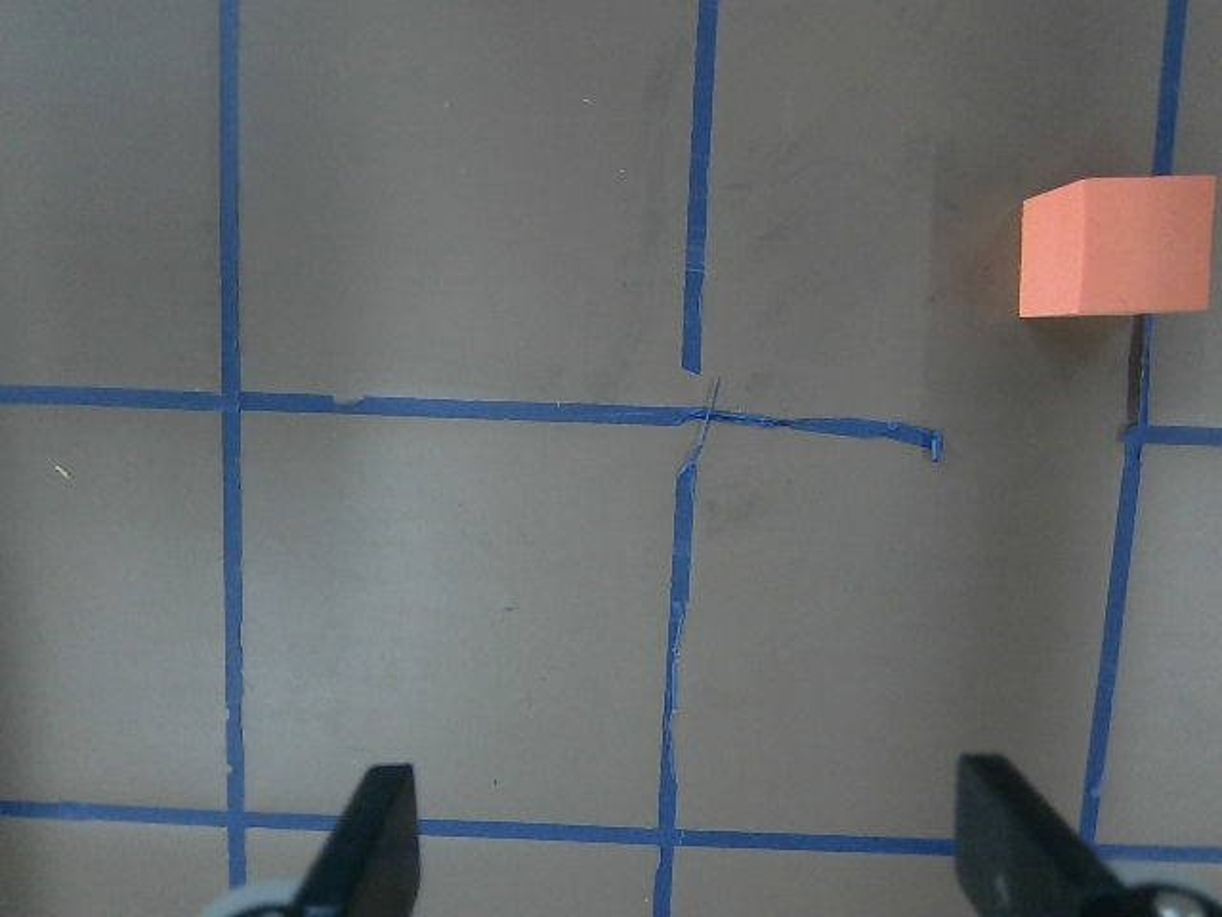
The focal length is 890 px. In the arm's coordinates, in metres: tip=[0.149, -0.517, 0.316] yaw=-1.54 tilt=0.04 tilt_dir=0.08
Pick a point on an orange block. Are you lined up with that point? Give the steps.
Orange block: at (1114, 247)
Where the gripper would land: (644, 530)
Error right in the picture ≈ 0.214 m
Error up in the picture ≈ 0.133 m
Picture right, in the arm's axes = (cos(yaw), sin(yaw)) = (cos(-1.54), sin(-1.54)) = (0.031, -1.000)
Picture up, in the arm's axes = (-sin(yaw), cos(yaw)) = (1.000, 0.031)
Move = error right × picture right + error up × picture up = 0.214 × (0.031, -1.000) + 0.133 × (1.000, 0.031) = (0.140, -0.210) m
Target = tip + move = (0.149, -0.517) + (0.140, -0.210) = (0.289, -0.727) m
Distance to move = √(0.140² + (-0.210)²) = 0.252 m
Lined up (within 0.02 m)? 0.252 ≥ 0.02, so no
